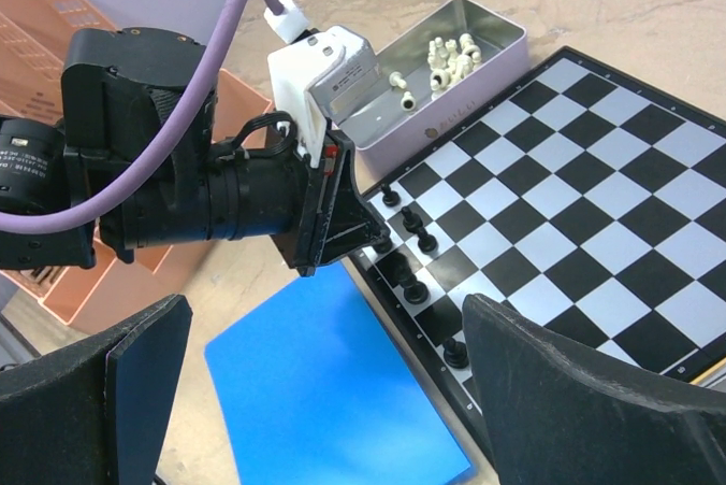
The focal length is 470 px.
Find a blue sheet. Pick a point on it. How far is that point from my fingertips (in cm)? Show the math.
Where the fingertips would meet: at (324, 303), depth ≈ 15.0 cm
Blue sheet: at (338, 410), depth ≈ 35.9 cm
Forward = object depth - fingertip depth = 35.9 - 15.0 = 20.9 cm
Right of the fingertips ≈ 0.8 cm
Down from the fingertips ≈ 10.3 cm
Straight-line distance = √(forward² + right² + down²) = √(20.9² + 0.8² + 10.3²) = 23.3 cm
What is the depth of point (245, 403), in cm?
40.0
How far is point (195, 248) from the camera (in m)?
0.517
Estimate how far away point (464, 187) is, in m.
0.402
